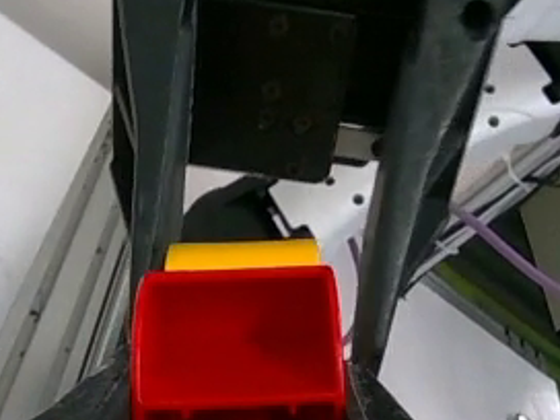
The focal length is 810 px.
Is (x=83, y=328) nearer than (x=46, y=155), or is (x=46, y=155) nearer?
(x=83, y=328)

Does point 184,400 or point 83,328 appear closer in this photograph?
point 184,400

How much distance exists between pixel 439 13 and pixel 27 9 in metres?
0.69

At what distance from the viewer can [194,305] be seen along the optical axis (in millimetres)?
131

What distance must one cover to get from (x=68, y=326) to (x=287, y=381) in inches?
18.91

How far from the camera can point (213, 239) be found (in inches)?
20.24

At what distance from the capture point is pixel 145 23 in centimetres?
17.3

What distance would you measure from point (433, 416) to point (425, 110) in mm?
677

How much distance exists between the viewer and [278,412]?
119mm

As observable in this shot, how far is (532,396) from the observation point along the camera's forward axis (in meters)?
0.98

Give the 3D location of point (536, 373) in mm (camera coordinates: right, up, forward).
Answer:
(330, -211, 1027)

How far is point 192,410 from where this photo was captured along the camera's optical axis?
0.385ft

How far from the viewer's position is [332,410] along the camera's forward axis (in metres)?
0.12

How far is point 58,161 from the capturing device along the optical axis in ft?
2.17

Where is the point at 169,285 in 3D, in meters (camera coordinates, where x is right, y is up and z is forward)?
(-0.018, -0.012, 0.132)

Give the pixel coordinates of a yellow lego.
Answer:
[239,256]
